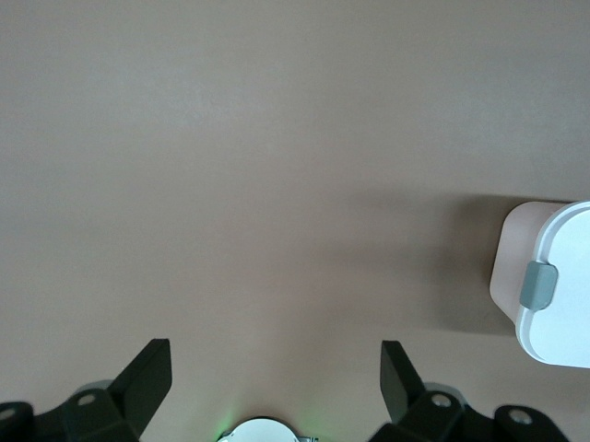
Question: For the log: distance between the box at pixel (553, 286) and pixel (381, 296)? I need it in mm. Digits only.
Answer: 262

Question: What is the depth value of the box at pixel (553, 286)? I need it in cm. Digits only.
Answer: 46.9

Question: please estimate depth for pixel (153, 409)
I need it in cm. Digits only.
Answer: 13.2

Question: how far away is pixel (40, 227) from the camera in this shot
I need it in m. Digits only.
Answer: 0.622

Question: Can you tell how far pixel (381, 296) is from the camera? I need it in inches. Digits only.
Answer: 25.4

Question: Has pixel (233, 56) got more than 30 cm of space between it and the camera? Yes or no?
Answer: Yes.

